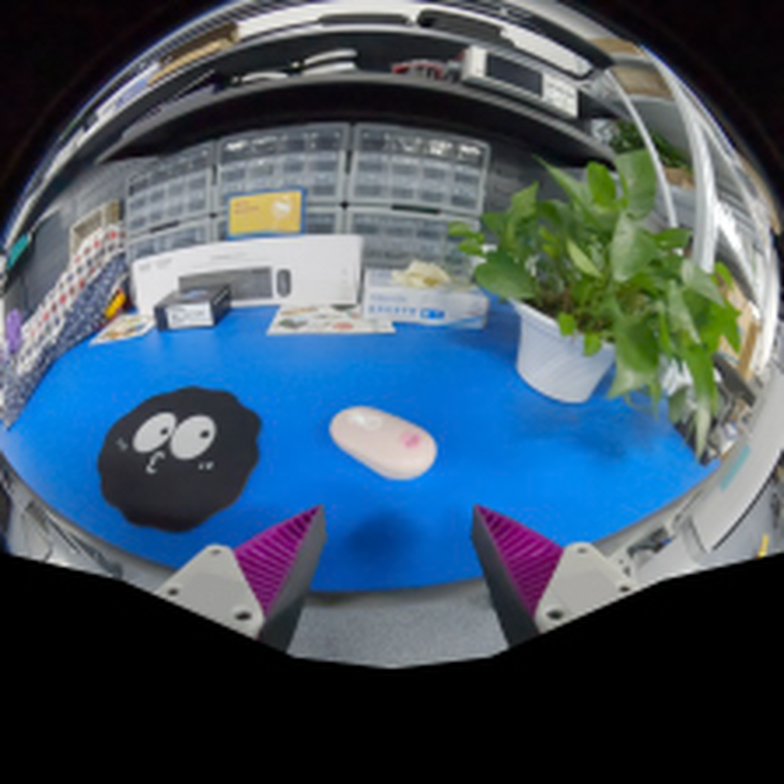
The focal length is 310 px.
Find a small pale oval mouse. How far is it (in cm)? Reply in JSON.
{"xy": [393, 446], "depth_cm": 25.2}
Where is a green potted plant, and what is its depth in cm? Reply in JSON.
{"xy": [645, 320], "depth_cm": 19.1}
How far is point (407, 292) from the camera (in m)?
0.506
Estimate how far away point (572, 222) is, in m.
0.252
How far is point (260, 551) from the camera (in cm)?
10.1
